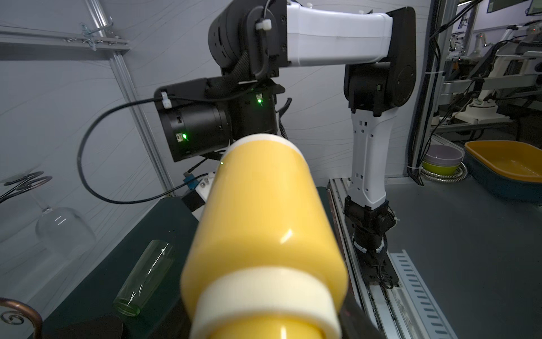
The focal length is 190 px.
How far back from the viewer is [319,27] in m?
0.20

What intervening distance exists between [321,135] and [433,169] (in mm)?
395

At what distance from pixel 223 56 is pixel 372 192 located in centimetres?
36.0

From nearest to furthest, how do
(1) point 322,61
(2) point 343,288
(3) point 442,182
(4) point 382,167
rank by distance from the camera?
(2) point 343,288 → (1) point 322,61 → (4) point 382,167 → (3) point 442,182

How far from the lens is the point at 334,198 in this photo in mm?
671

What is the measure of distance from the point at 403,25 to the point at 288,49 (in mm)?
199

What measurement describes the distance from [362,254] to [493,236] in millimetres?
319

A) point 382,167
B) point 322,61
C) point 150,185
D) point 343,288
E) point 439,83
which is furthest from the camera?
point 150,185

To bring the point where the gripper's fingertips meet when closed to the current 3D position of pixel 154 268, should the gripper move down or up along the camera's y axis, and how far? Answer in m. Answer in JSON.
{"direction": "down", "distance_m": 0.192}

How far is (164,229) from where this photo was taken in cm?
67.0

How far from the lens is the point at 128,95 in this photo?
0.72 meters

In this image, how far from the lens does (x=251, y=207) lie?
0.07m

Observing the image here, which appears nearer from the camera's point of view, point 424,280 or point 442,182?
point 424,280

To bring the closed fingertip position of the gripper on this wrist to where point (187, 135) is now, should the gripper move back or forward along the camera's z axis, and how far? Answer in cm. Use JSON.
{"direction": "forward", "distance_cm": 8.2}

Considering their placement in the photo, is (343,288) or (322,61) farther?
(322,61)

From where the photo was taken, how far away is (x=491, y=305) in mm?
350

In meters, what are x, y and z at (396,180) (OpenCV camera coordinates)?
(0.468, 0.060, 0.694)

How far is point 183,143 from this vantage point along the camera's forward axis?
0.18m

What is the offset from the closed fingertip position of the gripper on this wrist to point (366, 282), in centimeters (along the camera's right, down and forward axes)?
(21.5, 19.4, 32.1)

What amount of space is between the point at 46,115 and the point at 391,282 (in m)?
0.91

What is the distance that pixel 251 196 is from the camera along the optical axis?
73 millimetres

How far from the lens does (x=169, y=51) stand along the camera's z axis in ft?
2.19

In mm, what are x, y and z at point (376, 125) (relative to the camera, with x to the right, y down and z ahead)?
(193, -63, 338)

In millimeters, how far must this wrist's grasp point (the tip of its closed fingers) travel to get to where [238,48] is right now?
187

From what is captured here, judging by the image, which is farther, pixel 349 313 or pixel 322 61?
pixel 322 61

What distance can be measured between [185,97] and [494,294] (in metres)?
0.61

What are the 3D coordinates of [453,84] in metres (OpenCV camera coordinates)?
(0.548, -0.219, 0.562)
